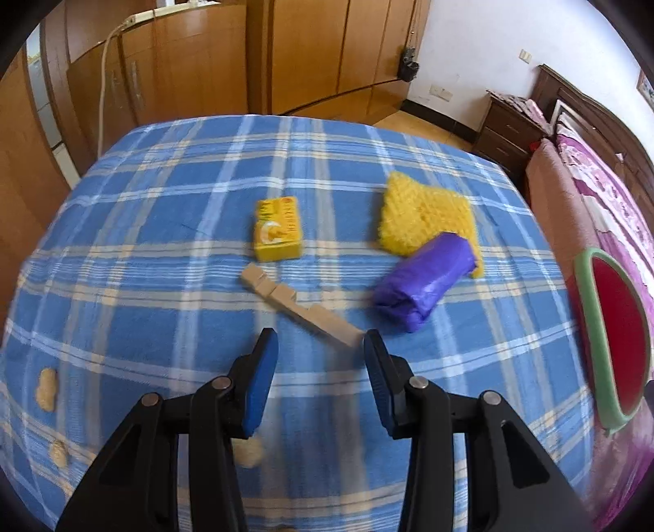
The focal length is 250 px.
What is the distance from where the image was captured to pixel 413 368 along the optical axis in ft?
0.410

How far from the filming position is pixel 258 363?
8.9cm

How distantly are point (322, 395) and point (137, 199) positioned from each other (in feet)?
0.709

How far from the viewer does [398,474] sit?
92mm

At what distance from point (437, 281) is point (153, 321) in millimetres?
163

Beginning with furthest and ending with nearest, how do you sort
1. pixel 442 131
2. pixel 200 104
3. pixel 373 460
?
pixel 442 131 → pixel 200 104 → pixel 373 460

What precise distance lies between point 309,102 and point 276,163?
2.552 ft

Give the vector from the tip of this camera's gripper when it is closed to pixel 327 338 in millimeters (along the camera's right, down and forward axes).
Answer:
(2, 1, 0)

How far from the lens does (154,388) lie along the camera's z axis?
10.1cm

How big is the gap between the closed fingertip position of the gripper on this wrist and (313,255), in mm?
53

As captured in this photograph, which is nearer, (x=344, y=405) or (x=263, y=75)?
(x=344, y=405)

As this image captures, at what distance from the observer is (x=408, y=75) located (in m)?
1.212

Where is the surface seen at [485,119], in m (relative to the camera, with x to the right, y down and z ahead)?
(1.054, -0.984, 1.163)

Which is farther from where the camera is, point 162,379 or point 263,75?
point 263,75

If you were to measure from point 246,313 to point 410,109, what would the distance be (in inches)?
87.19

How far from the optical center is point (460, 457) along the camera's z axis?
9.6 cm

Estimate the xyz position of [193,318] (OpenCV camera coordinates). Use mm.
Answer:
(-74, 27, 127)

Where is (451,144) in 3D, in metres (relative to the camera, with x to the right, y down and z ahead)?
(0.943, -0.933, 1.518)

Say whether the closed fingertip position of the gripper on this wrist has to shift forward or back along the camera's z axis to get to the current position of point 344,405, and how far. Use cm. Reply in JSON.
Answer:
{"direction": "back", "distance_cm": 1.9}

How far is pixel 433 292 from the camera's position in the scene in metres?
0.121

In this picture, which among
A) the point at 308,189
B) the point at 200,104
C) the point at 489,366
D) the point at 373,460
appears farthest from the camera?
the point at 200,104

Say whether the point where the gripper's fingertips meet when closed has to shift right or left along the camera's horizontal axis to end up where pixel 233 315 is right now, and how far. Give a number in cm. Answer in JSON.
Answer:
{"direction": "left", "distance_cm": 5.0}

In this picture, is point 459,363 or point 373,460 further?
point 459,363

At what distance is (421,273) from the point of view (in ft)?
0.418

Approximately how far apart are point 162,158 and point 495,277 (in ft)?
1.091

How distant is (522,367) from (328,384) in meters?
0.138

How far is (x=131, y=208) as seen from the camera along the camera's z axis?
166 mm
